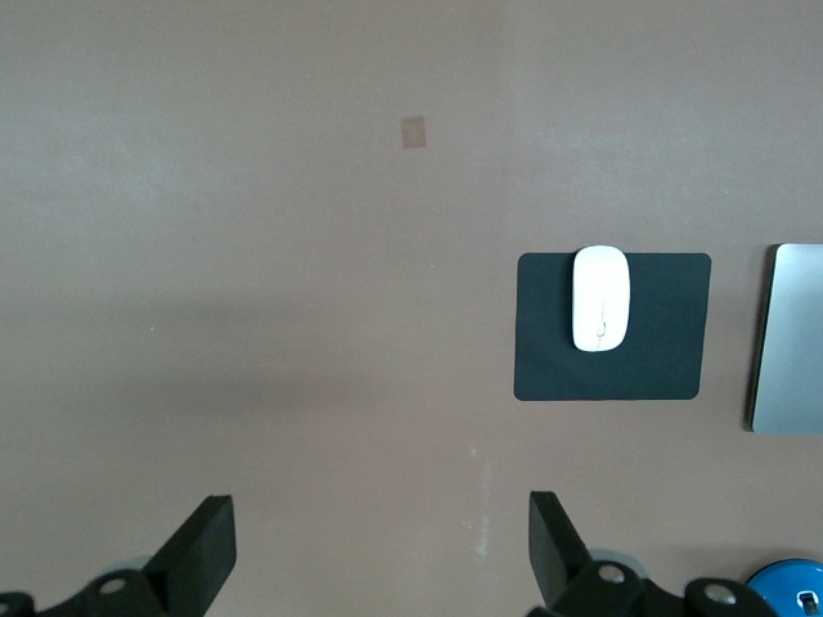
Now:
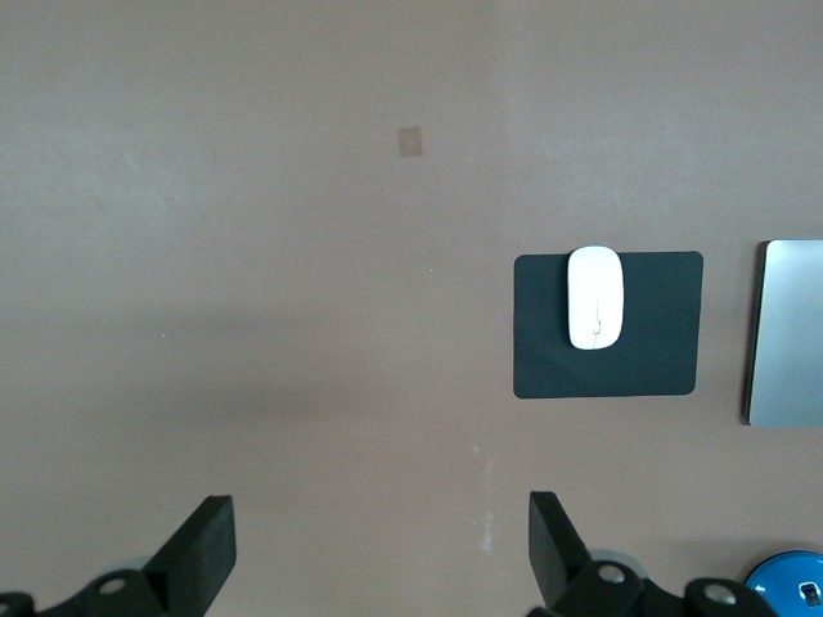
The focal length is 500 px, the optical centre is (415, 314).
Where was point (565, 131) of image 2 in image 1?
[574, 126]
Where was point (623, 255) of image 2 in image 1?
[630, 255]
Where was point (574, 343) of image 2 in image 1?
[577, 345]
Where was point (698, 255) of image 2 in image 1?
[707, 257]
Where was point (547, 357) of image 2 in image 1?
[549, 359]
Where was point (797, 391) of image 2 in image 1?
[802, 398]
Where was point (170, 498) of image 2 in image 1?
[156, 496]
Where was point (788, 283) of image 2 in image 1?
[798, 288]
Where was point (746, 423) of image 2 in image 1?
[749, 429]
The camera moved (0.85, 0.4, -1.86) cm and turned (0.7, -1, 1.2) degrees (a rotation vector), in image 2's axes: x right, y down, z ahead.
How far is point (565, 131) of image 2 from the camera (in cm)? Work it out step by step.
Same point in image 1: (574, 126)
Lens distortion: small
Corrected for the turn = (574, 126) rotated by (-0.7, 1, -1.2) degrees = (579, 129)
Disparity in x = 579 - 565 = 14 px
Pixels from centre = 579 - 415 = 164 px
Depth = (focal length · move right - pixels from centre · move ahead) / disparity = (500 · 0.85 - 164 · (-1.86)) / 14 = (425 - (-305.04)) / 14 = 730.04 / 14 = 52.1 cm
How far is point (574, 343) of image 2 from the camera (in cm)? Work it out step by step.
Same point in image 1: (577, 345)
Lens distortion: small
Corrected for the turn = (577, 345) rotated by (-0.7, 1, -1.2) degrees = (588, 348)
Disparity in x = 588 - 574 = 14 px
Pixels from centre = 588 - 415 = 173 px
Depth = (focal length · move right - pixels from centre · move ahead) / disparity = (500 · 0.85 - 173 · (-1.86)) / 14 = (425 - (-321.78)) / 14 = 746.78 / 14 = 53.3 cm
